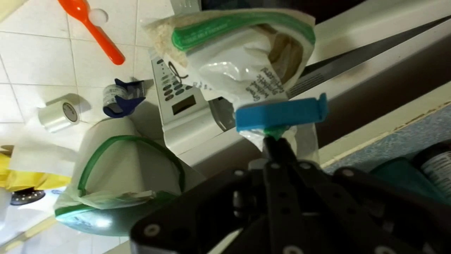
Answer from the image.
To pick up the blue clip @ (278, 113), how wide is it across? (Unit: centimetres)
Probably around 1.5 cm.
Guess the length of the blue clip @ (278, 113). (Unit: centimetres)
Around 5.4 cm, longest side.
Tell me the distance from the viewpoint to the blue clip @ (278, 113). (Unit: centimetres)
It's 15.3 cm away.
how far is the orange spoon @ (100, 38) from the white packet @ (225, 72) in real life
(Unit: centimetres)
They're about 40.9 cm apart.
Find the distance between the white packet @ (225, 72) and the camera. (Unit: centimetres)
Maybe 15.1 cm.
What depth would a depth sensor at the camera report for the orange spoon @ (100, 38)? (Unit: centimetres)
46.6 cm or so.
